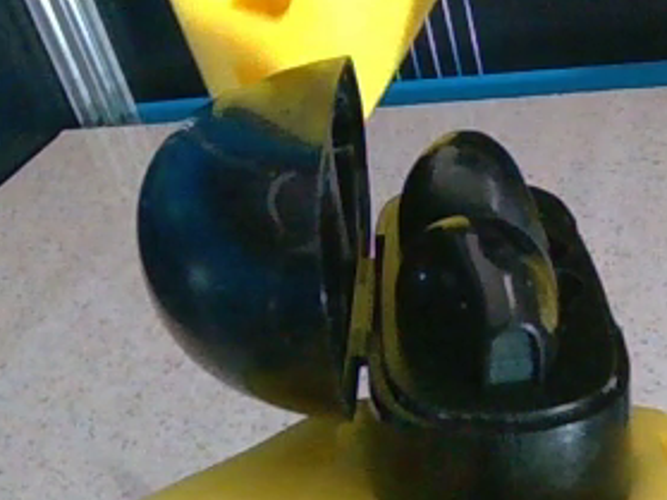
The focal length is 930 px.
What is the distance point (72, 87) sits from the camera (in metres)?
0.879

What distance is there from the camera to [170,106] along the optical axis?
886 millimetres

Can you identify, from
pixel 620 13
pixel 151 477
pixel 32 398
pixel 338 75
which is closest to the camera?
pixel 338 75

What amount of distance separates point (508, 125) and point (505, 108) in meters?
0.027

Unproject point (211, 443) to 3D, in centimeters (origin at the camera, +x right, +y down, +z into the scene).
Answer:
(-5.7, 9.3, 48.7)

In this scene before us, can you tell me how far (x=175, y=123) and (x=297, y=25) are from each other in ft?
2.399

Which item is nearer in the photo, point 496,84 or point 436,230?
point 436,230

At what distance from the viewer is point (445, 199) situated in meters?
0.075

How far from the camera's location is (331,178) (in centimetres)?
7.4

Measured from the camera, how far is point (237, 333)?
0.068m

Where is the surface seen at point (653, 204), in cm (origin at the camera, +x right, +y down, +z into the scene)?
(19.1, -2.6, 53.8)

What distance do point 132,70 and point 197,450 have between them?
1.636 ft

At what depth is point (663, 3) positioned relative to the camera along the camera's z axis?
67.3 centimetres

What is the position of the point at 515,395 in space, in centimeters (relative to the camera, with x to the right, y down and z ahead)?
(1.2, 1.0, 6.4)

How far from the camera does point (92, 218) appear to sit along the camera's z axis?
0.722 m

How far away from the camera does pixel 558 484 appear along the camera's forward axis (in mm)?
64

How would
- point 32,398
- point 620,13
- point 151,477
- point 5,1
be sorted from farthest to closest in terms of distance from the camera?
point 5,1
point 620,13
point 32,398
point 151,477

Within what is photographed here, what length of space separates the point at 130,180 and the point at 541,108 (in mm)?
322

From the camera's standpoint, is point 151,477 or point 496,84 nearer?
point 151,477

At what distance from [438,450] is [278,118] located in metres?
0.029

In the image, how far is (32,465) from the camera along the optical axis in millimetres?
513
